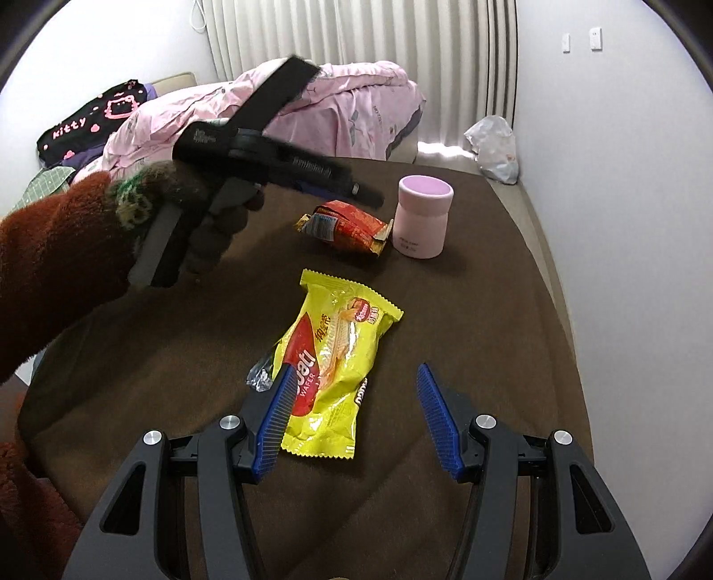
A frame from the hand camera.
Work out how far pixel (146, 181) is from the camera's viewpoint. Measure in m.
Its depth is about 0.136 m.
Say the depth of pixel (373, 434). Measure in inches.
It's about 5.7 in away.
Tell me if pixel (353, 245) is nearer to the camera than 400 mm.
Yes.
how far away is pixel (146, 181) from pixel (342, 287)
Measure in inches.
roughly 6.5 in
